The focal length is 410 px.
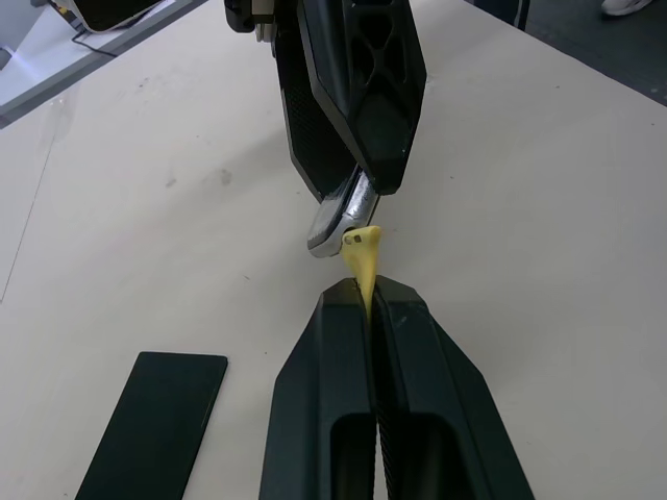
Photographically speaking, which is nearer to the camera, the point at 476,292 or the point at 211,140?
the point at 476,292

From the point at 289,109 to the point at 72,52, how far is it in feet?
3.18

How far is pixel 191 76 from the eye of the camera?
17.61 inches

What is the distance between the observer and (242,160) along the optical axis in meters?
0.30

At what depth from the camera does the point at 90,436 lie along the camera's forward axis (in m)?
0.20

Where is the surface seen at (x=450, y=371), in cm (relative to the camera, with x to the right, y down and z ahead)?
(1.9, 2.0, 6.6)

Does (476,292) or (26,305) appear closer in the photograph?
(476,292)

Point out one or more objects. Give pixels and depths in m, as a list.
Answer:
- strap [364, 256]: 0.090 m

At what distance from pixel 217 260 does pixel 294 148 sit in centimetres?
12.1

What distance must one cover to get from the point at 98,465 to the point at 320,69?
0.20 metres

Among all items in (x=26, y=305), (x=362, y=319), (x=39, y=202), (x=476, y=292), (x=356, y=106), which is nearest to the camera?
(x=362, y=319)

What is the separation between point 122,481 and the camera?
0.580 feet

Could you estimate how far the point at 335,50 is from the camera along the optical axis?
94 millimetres

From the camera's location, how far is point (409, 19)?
9.9cm

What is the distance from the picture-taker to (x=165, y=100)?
0.43 m

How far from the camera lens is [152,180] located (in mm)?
337

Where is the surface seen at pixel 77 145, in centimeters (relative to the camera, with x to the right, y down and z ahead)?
(-28.6, -11.5, 45.2)
